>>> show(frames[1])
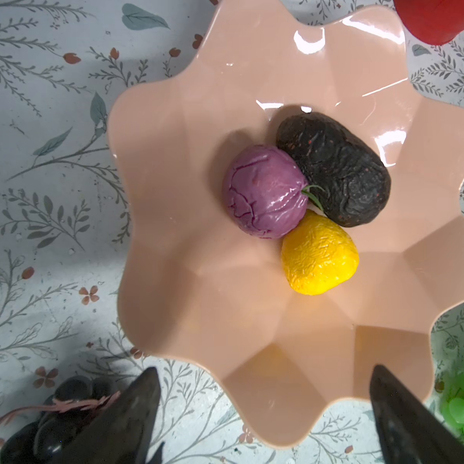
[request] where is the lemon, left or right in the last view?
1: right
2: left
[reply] 1
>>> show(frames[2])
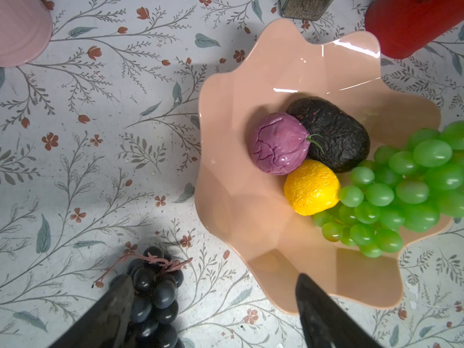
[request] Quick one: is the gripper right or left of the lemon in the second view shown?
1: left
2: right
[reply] 1
